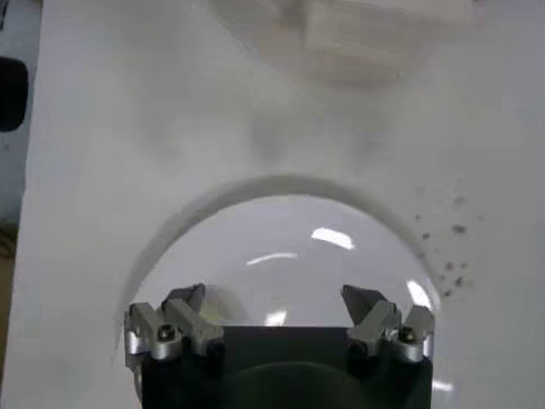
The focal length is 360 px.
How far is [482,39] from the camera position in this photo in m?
0.426

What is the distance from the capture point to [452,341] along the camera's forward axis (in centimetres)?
38.6

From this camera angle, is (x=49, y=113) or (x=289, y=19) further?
(x=289, y=19)

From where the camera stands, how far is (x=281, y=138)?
37.5cm

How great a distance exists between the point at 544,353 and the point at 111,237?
1.540ft

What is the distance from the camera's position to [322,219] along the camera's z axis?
1.190 ft

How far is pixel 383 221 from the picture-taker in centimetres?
38.4

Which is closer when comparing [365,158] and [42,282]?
[42,282]

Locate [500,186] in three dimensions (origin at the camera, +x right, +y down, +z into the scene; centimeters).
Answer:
(25.2, -2.0, 41.2)

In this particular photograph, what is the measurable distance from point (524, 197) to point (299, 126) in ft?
0.875

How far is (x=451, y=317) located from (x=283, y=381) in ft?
1.056

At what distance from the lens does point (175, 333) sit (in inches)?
5.79

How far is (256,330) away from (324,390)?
47 mm

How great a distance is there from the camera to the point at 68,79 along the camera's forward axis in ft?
1.135

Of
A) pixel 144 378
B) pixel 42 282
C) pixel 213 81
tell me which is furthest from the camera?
pixel 213 81

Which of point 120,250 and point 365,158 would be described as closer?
point 120,250

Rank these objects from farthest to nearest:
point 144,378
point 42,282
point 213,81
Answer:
point 213,81 > point 42,282 > point 144,378

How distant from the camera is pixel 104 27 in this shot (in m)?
0.357

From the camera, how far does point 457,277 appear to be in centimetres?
39.3

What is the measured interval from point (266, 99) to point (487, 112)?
0.252 m

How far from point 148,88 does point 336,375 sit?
1.055 feet

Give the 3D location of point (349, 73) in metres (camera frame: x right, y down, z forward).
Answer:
(0.082, -0.140, 0.394)

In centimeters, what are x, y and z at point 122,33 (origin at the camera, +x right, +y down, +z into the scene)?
(-15.2, -17.2, 35.9)
